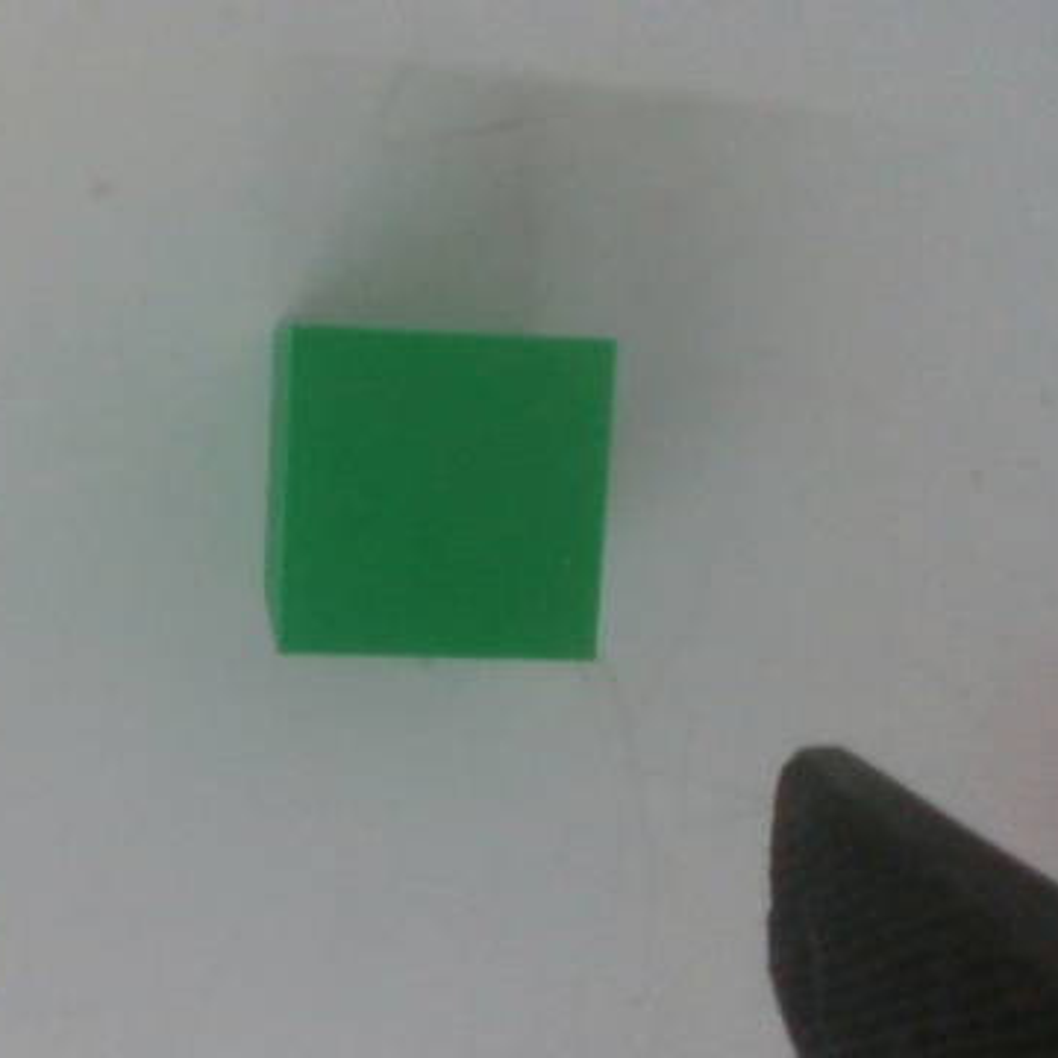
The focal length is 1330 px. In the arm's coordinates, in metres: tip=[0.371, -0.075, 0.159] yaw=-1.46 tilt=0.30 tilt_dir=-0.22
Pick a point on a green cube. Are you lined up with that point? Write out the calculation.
Green cube: at (442, 492)
Spot straight below the gripper: (316, 671)
Error right in the picture ≈ 0.020 m
Error up in the picture ≈ 0.027 m
Picture right, in the arm's axes = (cos(yaw), sin(yaw)) = (cos(-1.46), sin(-1.46)) = (0.111, -0.994)
Picture up, in the arm's axes = (-sin(yaw), cos(yaw)) = (0.994, 0.111)
Move = error right × picture right + error up × picture up = 0.020 × (0.111, -0.994) + 0.027 × (0.994, 0.111) = (0.029, -0.017) m
Goal = tip + move = (0.371, -0.075) + (0.029, -0.017) = (0.400, -0.092) m
Distance to move = √(0.029² + (-0.017)²) = 0.034 m
Lined up (within 0.02 m)? 0.034 ≥ 0.02, so no
